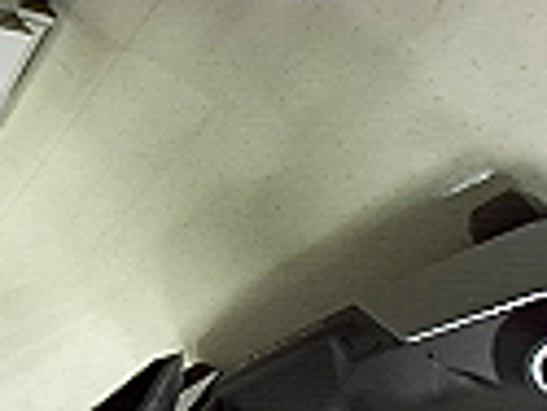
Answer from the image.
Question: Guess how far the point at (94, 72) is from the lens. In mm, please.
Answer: Its depth is about 764 millimetres.

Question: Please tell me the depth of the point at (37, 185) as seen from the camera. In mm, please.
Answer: 882 millimetres from the camera.

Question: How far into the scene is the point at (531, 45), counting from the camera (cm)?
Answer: Roughly 51 centimetres from the viewpoint.

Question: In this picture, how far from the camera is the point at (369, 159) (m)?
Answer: The camera is 0.60 metres from the point at (369, 159).

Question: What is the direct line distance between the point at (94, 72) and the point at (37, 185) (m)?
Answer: Best guess: 0.31 metres.

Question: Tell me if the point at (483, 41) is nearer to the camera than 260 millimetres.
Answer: No

